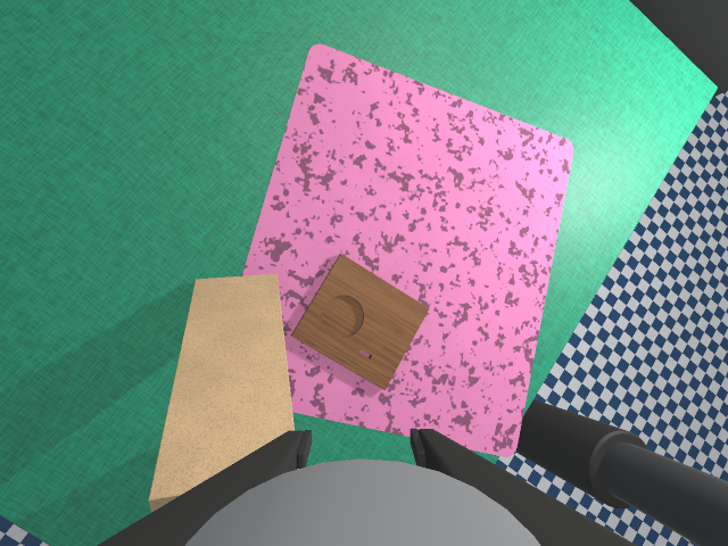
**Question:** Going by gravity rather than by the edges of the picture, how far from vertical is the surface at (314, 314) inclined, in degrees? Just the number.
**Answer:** 89

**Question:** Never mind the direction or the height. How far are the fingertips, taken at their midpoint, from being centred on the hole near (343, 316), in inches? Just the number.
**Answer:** 2.3

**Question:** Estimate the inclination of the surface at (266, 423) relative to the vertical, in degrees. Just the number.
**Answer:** 35

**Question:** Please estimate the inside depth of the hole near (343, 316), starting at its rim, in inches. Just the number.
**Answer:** 0.2

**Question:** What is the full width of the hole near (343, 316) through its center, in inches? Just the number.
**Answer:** 1.8

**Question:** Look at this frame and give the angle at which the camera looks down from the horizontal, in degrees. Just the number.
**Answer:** 76

